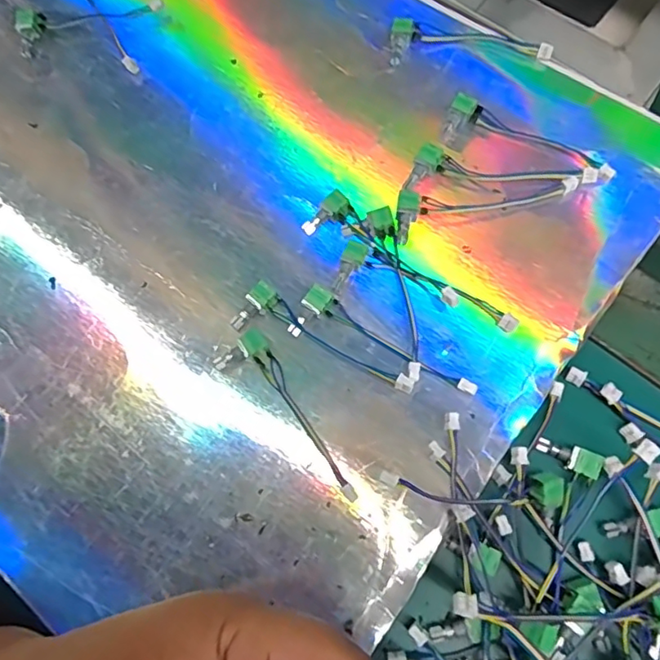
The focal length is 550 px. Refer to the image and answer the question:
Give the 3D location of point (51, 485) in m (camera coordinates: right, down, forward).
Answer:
(-0.131, 0.074, 0.262)

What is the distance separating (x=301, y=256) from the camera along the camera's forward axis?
294 mm

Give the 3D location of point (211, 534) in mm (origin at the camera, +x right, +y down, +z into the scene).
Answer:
(-53, 92, 249)

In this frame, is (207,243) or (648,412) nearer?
(648,412)

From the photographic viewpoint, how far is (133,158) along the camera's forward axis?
1.028ft

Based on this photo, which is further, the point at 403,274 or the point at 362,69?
the point at 362,69

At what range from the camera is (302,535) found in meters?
0.24

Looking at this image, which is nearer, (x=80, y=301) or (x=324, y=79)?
(x=80, y=301)

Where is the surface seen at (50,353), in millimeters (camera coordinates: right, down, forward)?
(-144, 12, 284)

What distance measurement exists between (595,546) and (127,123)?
329mm

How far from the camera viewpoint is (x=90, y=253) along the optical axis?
0.981ft

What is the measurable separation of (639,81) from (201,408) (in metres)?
0.30

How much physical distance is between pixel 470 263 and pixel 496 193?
0.147 feet

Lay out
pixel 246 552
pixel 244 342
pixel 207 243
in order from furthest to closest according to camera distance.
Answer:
pixel 207 243 → pixel 244 342 → pixel 246 552

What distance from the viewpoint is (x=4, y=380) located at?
0.28 meters

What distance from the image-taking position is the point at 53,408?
273 mm

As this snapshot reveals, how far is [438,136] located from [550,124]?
6.3 cm

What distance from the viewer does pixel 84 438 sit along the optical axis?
0.879ft

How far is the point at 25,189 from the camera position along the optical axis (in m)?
0.31

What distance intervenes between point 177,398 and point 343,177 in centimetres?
14.7

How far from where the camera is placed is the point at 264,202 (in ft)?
1.00

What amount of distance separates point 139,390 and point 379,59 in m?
0.23

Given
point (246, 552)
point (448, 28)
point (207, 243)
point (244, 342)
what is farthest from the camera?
point (448, 28)
